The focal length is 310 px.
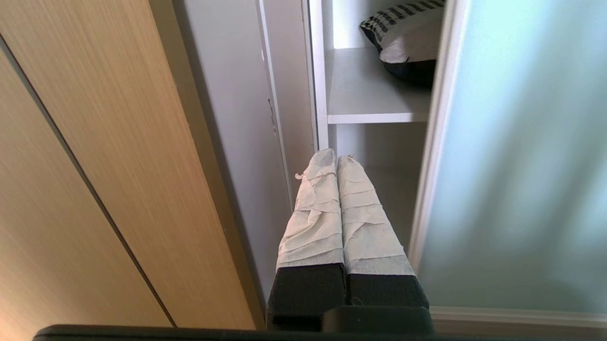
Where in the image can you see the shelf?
(370, 92)

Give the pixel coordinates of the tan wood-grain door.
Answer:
(95,165)

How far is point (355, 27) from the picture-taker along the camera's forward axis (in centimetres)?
79.7

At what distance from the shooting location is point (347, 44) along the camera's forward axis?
82.1 centimetres

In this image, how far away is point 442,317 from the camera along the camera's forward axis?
2.458 ft
